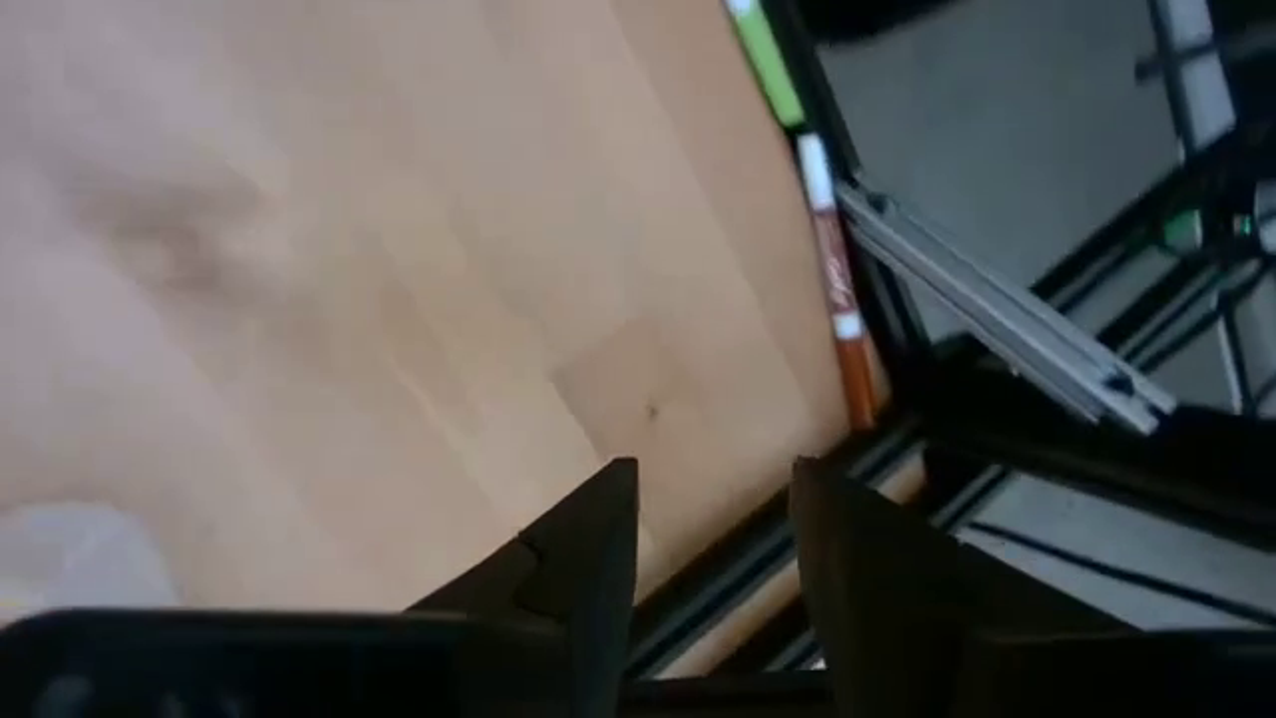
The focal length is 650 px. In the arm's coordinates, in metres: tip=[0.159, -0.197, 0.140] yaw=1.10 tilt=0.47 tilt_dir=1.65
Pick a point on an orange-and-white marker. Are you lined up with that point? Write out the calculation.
Orange-and-white marker: at (838, 300)
Where the gripper would land: (516, 378)
Offset right in the picture ≈ 0.149 m
Offset up in the picture ≈ 0.029 m
Picture right, in the arm's axes = (cos(yaw), sin(yaw)) = (cos(1.10), sin(1.10)) = (0.454, 0.891)
Picture up, in the arm's axes = (-sin(yaw), cos(yaw)) = (-0.891, 0.454)
Move = offset right × picture right + offset up × picture up = 0.149 × (0.454, 0.891) + 0.029 × (-0.891, 0.454) = (0.042, 0.146) m
Goal = tip + move = (0.159, -0.197) + (0.042, 0.146) = (0.201, -0.051) m
Length of the move = √(0.042² + 0.146²) = 0.152 m
Lined up (within 0.02 m)? 0.152 ≥ 0.02, so no
